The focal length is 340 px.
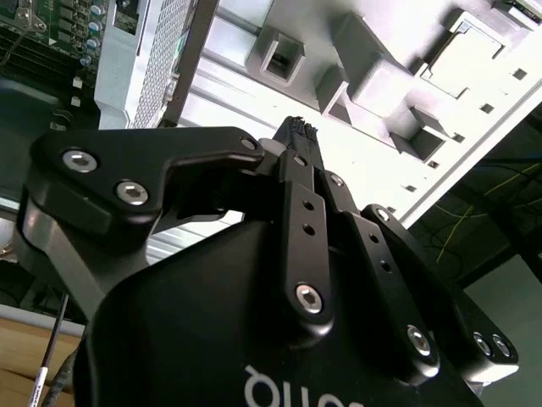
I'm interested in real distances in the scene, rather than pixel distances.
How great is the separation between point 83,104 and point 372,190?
0.34 m

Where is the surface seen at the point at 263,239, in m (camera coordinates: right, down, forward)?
(-0.001, 0.010, 0.091)

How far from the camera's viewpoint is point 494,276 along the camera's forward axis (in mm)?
1677

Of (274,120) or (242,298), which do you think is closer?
(242,298)

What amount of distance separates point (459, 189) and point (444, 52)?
1263 millimetres

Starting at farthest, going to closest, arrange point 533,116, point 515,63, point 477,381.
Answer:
point 533,116
point 515,63
point 477,381

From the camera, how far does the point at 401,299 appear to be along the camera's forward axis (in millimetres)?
85

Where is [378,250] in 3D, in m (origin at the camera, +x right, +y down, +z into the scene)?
(0.033, 0.014, 0.101)

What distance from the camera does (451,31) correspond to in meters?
0.29

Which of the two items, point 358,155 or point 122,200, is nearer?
point 122,200

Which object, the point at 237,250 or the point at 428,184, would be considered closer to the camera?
the point at 237,250

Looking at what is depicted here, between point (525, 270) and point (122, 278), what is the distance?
1.94m

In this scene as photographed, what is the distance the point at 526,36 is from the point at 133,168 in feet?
1.22

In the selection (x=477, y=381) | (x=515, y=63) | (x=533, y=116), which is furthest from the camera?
(x=533, y=116)

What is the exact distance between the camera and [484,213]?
1475 millimetres

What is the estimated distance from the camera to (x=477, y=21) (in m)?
0.28

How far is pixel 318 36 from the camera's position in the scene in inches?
11.97

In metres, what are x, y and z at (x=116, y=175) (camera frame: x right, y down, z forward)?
(-0.035, -0.006, 0.077)

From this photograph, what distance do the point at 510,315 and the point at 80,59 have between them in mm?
1931

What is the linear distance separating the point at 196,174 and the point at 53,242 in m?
0.04

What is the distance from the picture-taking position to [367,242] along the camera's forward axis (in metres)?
0.10

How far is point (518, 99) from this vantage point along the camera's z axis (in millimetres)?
344

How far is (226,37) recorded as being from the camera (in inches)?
12.22
